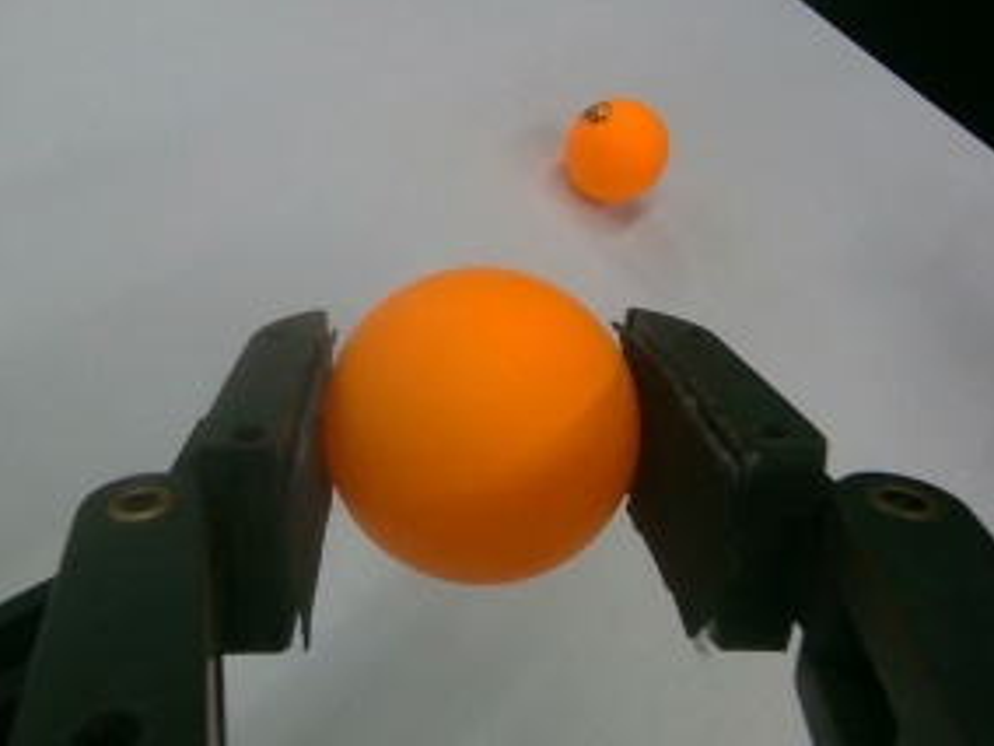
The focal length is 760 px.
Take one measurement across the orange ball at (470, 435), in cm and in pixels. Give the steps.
Real size ≈ 3.5 cm
Endpoints: (371, 535), (591, 315)
Size in pixels = √((591 - 371)² + (535 - 315)²) = 311 px
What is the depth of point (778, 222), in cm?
34.3
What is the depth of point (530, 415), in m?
0.074
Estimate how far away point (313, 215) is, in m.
0.264
